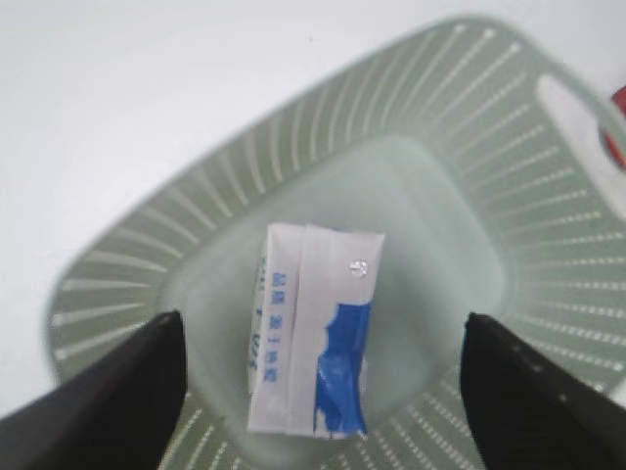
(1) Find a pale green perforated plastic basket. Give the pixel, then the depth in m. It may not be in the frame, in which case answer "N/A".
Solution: (489, 158), 0.25 m
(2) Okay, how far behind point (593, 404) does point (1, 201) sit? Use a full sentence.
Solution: The camera's distance to point (1, 201) is greater than its distance to point (593, 404) by 0.16 m.
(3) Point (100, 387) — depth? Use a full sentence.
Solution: The depth of point (100, 387) is 0.08 m.
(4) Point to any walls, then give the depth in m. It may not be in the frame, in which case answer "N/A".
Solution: (509, 196), 0.25 m
